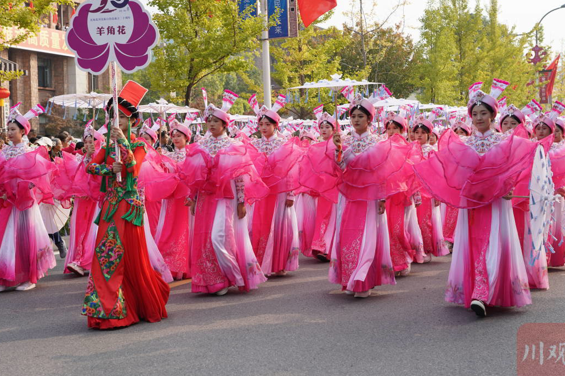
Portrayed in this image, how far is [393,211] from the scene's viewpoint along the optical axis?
26.8 feet

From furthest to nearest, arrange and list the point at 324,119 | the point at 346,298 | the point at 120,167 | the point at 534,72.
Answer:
the point at 534,72 > the point at 324,119 > the point at 346,298 > the point at 120,167

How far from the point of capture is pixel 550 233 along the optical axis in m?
6.42

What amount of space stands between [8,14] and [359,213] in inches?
327

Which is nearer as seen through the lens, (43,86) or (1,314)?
(1,314)

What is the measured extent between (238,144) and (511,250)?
2.98 m

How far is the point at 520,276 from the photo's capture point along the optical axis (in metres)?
5.67

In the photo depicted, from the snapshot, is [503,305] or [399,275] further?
[399,275]

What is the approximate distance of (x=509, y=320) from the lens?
5.51 metres

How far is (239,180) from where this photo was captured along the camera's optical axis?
7.14 m

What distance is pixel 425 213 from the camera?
921cm

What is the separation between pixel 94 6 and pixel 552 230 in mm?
5941

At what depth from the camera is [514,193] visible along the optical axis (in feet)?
23.0

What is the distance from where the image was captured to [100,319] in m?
5.50

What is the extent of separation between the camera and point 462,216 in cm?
594

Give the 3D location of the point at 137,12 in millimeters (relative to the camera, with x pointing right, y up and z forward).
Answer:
(-1286, 1554, 5770)

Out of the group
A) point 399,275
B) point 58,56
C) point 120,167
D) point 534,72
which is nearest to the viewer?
point 120,167

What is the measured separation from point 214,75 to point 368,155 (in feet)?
159

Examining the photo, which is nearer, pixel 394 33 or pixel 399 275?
pixel 399 275

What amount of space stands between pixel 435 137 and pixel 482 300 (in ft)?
15.4

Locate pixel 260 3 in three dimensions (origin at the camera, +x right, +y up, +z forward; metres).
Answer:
(-0.58, 4.84, 17.04)

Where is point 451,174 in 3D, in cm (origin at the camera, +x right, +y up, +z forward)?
(150, 12, 584)

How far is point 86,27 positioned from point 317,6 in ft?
36.2
